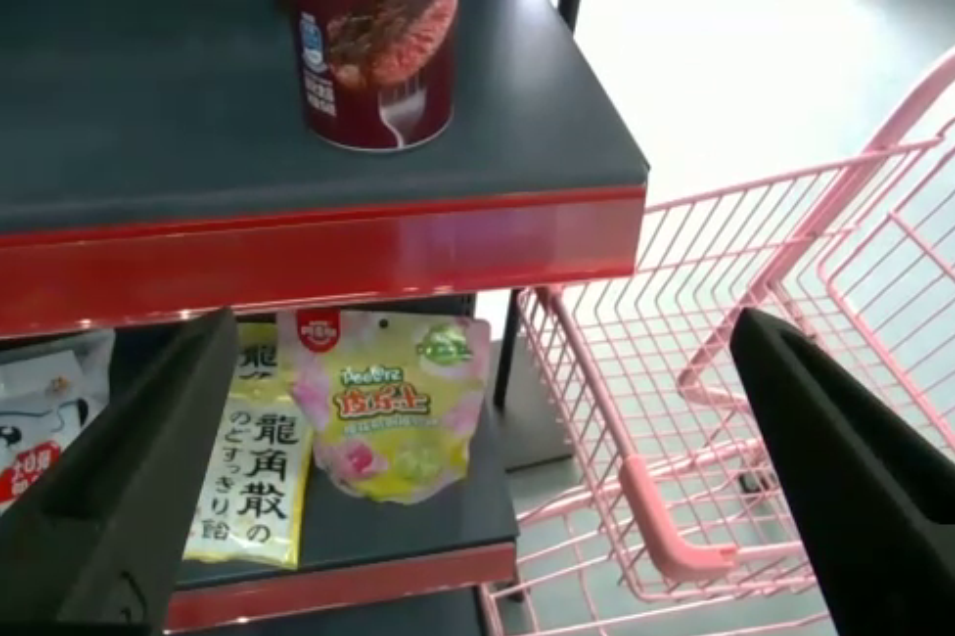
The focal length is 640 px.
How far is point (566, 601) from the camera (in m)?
1.00
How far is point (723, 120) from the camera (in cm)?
186.4
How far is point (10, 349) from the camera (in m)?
0.64
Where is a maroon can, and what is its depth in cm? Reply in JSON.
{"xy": [376, 42], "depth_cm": 24.1}
